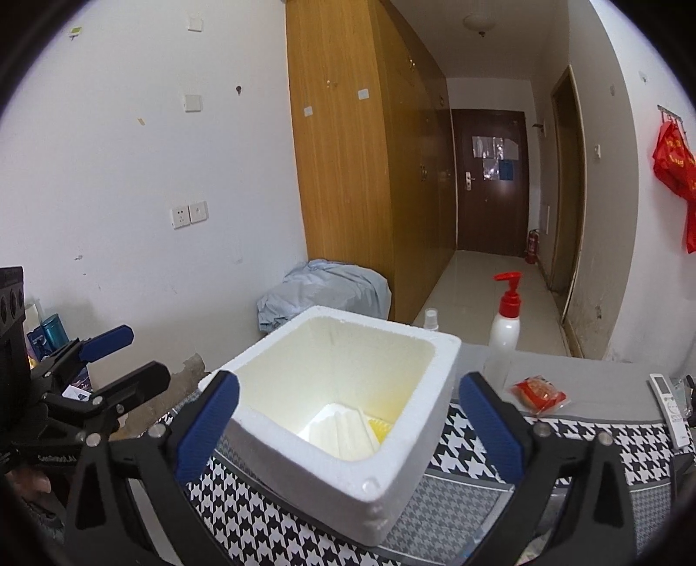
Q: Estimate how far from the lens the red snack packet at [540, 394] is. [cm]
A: Close to 29.8 cm.
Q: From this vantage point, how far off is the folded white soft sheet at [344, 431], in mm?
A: It's about 305 mm away.
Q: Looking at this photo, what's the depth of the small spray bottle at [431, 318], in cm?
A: 35.0 cm, roughly.
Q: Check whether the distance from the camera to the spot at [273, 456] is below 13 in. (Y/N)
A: Y
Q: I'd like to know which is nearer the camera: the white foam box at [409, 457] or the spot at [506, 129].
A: I'd say the white foam box at [409, 457].
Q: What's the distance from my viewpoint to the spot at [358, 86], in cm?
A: Roughly 108.7 cm.
